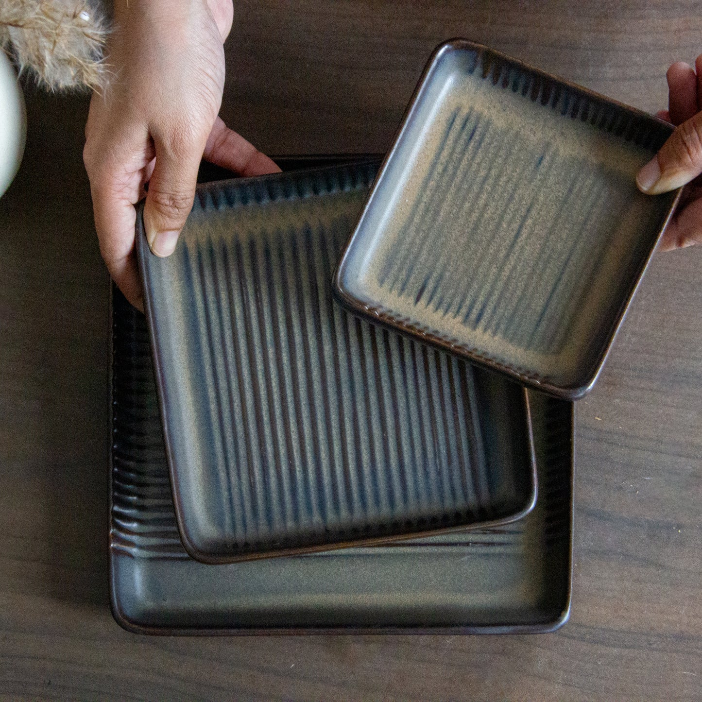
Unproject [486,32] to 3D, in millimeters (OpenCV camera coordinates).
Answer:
(121, -286, 563)

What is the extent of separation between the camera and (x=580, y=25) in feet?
1.84

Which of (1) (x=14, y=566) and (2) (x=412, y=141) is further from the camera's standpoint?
(1) (x=14, y=566)

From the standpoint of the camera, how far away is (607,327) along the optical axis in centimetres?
48

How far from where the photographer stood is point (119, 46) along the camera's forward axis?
445 millimetres

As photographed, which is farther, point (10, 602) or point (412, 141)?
point (10, 602)

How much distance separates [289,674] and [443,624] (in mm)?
162

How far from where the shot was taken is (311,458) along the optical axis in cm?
52

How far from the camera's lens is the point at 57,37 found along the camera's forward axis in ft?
1.33

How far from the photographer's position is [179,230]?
1.60 feet

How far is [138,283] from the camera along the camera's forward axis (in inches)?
20.3

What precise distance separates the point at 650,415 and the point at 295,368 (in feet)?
1.06

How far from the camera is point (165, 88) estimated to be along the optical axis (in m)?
0.44

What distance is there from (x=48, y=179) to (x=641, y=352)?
0.56 m

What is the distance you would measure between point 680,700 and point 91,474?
57 cm

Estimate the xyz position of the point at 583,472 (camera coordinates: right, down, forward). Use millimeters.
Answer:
(211, 111, 570)

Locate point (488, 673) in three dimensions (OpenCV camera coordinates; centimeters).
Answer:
(13, 29, 57)

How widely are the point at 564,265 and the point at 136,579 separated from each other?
441mm

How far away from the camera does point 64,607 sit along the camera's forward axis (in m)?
0.57

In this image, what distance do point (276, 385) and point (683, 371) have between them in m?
0.36
